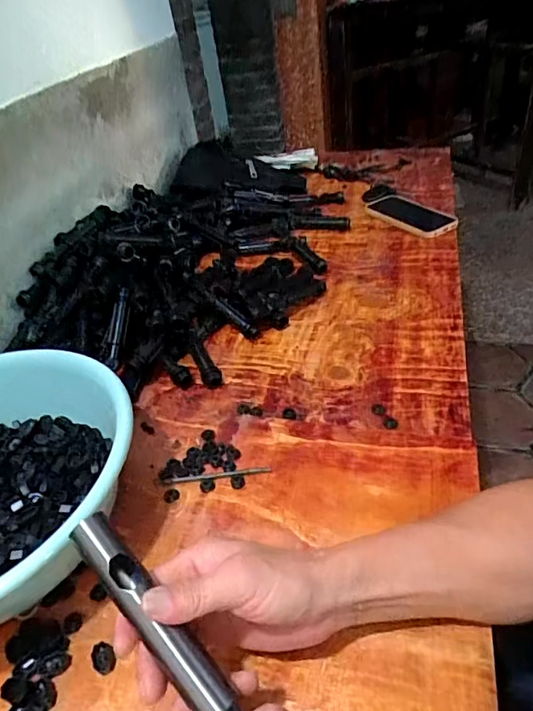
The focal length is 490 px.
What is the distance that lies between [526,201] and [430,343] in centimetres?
196.8

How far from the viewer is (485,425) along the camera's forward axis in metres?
1.312

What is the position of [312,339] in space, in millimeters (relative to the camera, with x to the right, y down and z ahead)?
(62, -21, 654)

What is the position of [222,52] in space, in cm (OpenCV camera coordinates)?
(-15.1, -104.8, 168.9)

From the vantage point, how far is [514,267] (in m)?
1.844

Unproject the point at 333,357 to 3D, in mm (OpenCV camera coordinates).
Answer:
(84, 3, 614)

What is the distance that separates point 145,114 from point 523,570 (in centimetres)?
101.7

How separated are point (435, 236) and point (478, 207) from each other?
1529mm

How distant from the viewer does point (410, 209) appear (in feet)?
2.981

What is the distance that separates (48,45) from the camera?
1075mm

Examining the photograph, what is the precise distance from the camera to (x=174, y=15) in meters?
1.126

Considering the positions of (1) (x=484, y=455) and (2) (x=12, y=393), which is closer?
(2) (x=12, y=393)

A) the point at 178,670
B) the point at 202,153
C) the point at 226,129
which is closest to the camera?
the point at 178,670

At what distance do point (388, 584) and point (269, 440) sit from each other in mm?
217

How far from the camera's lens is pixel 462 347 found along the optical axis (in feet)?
1.965

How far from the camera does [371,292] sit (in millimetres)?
716

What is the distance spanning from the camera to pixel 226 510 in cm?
46.2

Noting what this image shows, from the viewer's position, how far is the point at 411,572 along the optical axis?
33.7cm

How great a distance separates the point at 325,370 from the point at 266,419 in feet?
0.334

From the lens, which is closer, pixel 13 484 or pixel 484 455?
pixel 13 484

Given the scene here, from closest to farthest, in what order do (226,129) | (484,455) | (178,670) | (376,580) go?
1. (178,670)
2. (376,580)
3. (484,455)
4. (226,129)

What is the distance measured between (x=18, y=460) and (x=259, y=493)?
26.6cm

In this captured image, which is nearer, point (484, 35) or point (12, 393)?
point (12, 393)
